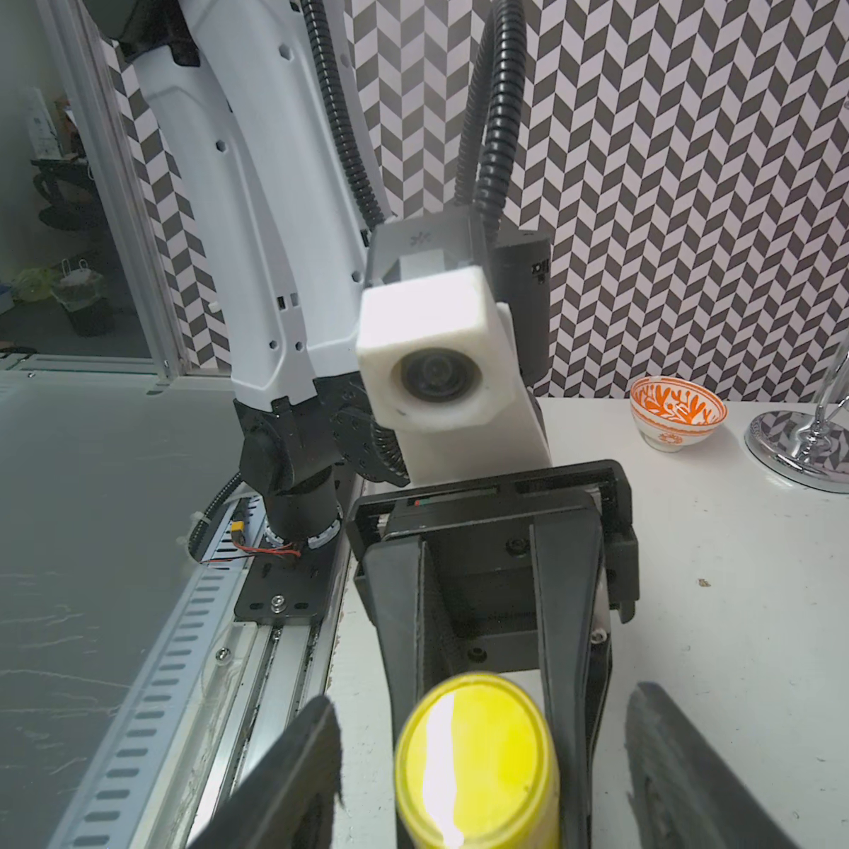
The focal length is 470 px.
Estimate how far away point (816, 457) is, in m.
0.595
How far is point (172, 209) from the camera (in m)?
0.579
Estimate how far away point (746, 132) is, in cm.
56.0
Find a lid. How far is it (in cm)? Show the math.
Location: (474, 749)
Opposite edges: (395, 760), (557, 760)
Span in pixels = 557 - 395 = 162 px
True span ≈ 3.1 cm
Depth = focal length · true span / span in pixels = 470 · 3.1 / 162 = 9.0 cm
